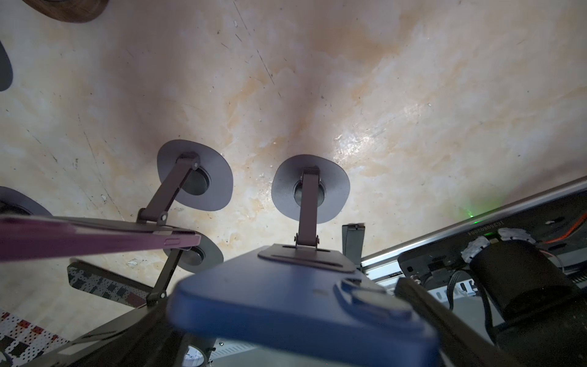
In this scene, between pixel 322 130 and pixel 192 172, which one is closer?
pixel 322 130

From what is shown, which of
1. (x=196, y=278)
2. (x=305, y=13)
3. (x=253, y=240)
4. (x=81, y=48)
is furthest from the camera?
(x=253, y=240)

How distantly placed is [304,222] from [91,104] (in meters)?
0.225

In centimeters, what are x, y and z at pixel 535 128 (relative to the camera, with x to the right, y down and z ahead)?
(20.2, -4.1, 17.4)

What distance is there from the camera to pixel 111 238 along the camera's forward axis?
8.7 cm

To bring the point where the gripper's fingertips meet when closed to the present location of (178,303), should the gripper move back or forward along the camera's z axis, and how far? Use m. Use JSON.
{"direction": "back", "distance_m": 0.045}

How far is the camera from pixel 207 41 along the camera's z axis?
16.0cm

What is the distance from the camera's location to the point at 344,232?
0.249 metres

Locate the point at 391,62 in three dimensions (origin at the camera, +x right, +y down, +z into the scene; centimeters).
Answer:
(7.2, -8.4, 15.8)

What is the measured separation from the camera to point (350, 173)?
209 millimetres

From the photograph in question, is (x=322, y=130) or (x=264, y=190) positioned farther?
(x=264, y=190)

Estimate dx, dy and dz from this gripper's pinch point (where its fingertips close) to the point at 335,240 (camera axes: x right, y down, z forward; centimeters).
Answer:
(4.9, 2.1, 16.4)

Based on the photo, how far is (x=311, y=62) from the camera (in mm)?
162

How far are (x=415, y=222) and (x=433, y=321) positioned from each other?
187 mm

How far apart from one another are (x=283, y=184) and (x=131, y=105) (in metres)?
0.159

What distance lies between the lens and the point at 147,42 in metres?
0.164

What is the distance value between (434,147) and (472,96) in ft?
0.145

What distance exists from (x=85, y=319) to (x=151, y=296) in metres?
0.382

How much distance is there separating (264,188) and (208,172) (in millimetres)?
62

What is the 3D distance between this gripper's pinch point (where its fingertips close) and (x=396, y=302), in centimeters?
4.6

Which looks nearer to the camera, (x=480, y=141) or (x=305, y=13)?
(x=305, y=13)

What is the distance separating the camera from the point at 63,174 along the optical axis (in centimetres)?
23.8

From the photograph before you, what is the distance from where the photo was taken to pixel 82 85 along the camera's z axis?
186mm

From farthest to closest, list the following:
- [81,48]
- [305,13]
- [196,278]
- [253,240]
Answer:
[253,240] → [81,48] → [305,13] → [196,278]

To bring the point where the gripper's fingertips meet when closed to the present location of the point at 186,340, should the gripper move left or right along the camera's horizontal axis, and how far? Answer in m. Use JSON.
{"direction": "left", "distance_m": 0.046}

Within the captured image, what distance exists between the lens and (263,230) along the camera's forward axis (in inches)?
10.21

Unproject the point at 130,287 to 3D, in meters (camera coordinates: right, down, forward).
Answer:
(-0.272, 0.164, 0.333)
